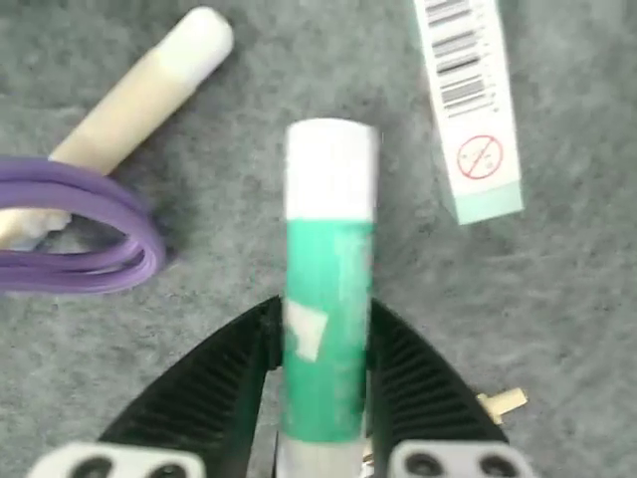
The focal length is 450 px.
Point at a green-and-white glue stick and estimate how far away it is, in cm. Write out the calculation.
Location: (332, 153)
Edges: (286, 297), (370, 300)
Size in the image = sqrt((370 - 286)^2 + (300 - 297)^2) = 84 px
Physical size ≈ 2.1 cm
Distance = focal length * physical size / size in the image = 450 * 2.1 / 84 = 11.2 cm
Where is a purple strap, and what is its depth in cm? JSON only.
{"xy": [32, 181], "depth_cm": 9.7}
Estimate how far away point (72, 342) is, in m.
0.147
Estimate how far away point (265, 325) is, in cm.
11.7
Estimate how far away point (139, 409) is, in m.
0.085
